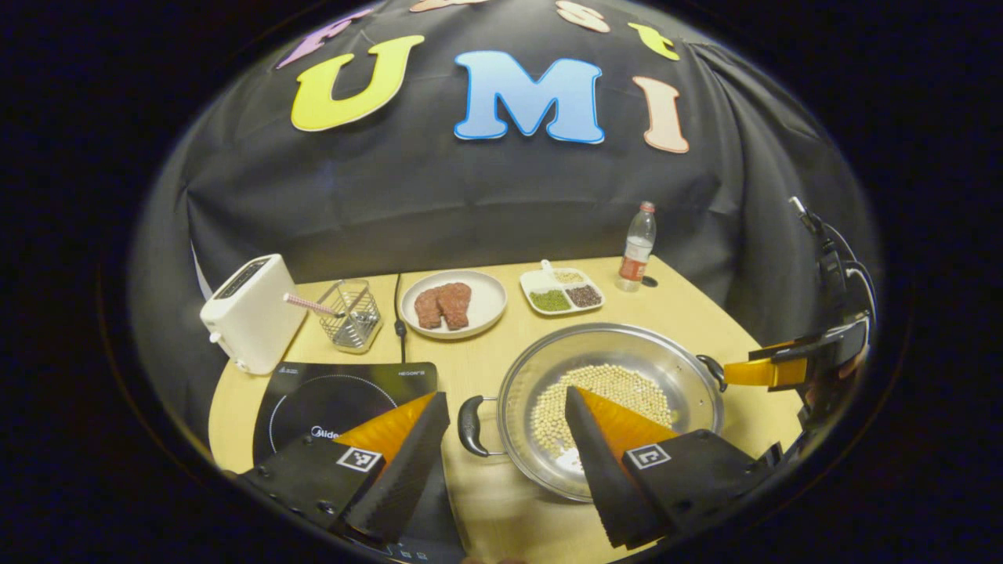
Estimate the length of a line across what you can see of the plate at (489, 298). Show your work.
Actual size ~ 21.9 cm
Edges: (399, 304), (506, 304)
Size in pixels = 506 - 399 = 107 px
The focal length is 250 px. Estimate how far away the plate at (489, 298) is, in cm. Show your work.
Distance = focal length * actual size / size in pixels = 250 * 21.9 / 107 = 51.2 cm
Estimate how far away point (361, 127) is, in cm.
37.5
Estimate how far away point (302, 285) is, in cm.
58.5
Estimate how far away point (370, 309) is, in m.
0.432
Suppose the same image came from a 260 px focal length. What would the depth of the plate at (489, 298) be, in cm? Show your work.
Distance = focal length * actual size / size in pixels = 260 * 21.9 / 107 = 53.2 cm
